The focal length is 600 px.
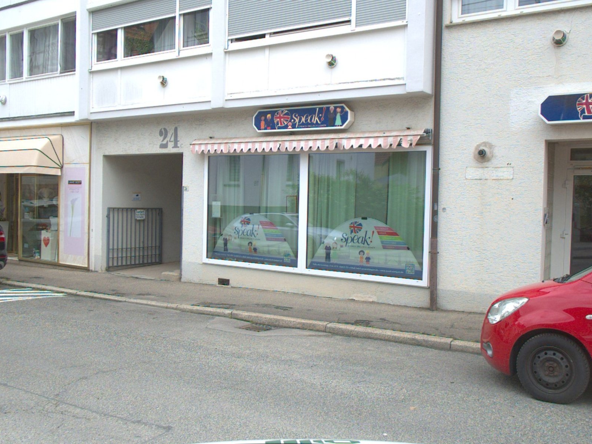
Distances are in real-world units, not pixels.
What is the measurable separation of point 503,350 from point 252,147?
264 inches

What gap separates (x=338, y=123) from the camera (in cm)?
1028

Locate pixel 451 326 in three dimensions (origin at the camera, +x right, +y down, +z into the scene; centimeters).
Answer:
(220, 141, 851)

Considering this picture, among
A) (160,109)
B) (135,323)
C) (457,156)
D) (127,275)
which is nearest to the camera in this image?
(135,323)

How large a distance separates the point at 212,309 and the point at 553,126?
19.2 ft

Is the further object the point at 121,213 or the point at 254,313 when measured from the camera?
the point at 121,213

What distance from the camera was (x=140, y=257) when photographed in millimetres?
14908

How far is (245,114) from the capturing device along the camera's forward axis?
37.8 feet

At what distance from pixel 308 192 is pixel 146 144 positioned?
429 centimetres

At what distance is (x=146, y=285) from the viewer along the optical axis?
12447mm

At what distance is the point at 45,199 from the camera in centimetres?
1538

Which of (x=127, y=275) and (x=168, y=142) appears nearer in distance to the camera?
(x=168, y=142)

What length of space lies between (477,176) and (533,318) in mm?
4166

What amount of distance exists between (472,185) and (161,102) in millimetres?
6498

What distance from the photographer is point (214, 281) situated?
12066 mm

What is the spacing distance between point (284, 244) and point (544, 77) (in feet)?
16.9

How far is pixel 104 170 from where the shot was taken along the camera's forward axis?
13866 millimetres

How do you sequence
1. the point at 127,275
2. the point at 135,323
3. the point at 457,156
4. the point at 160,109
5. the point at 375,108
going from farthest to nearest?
the point at 127,275 > the point at 160,109 > the point at 375,108 > the point at 457,156 > the point at 135,323

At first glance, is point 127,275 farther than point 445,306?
Yes

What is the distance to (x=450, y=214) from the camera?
372 inches

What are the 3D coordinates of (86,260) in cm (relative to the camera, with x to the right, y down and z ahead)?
(-498, 87, 1407)

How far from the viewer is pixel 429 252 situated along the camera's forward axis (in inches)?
377

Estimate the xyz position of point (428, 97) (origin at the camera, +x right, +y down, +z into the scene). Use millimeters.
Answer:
(2097, -1882, 9498)
